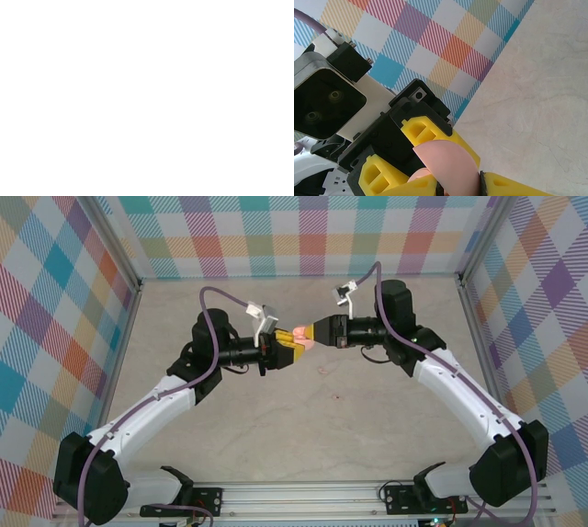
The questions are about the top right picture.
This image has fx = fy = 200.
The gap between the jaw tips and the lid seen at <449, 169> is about 1.4 cm.
